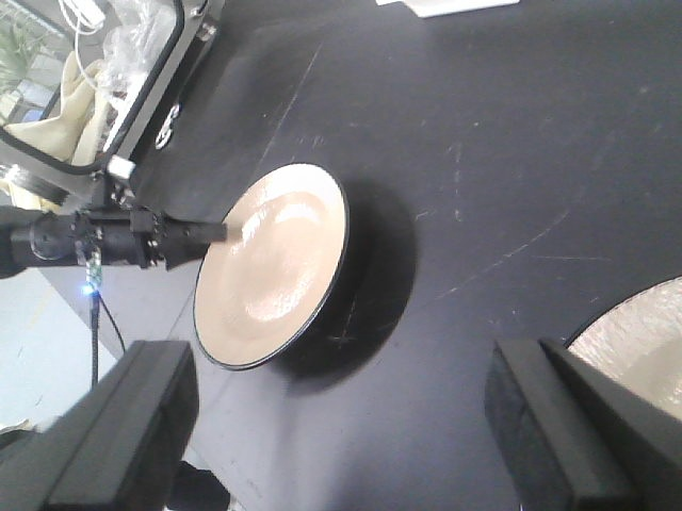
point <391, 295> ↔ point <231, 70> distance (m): 0.607
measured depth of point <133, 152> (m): 0.911
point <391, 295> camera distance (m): 0.468
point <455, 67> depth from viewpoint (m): 0.546
